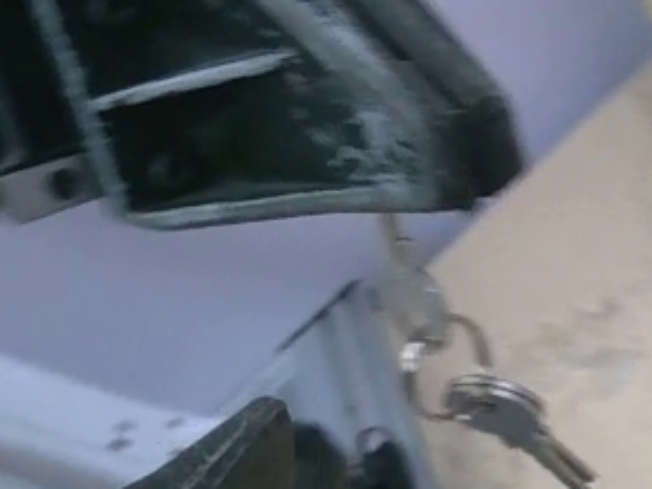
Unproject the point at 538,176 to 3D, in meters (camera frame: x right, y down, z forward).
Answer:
(0.169, -0.054, 0.761)

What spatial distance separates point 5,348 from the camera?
84.3 centimetres

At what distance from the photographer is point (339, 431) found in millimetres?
765

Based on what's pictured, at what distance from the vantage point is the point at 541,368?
0.639 metres

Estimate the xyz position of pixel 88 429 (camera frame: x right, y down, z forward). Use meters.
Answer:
(-0.120, 0.096, 0.524)

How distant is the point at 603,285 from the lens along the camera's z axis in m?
0.637

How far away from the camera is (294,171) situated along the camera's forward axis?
162mm

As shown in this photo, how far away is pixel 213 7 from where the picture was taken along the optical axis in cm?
16.5

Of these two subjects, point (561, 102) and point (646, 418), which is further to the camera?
point (561, 102)

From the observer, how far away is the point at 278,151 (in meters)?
0.164

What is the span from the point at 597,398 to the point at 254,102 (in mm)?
474

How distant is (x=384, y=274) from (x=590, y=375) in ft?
0.815

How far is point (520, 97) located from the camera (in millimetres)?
775

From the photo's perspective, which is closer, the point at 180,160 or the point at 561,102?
the point at 180,160

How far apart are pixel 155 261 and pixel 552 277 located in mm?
329

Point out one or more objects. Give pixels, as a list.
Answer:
- silver key (518, 425)

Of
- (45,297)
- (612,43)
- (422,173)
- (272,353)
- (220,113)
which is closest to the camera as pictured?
(422,173)

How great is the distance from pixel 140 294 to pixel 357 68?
72.3 centimetres
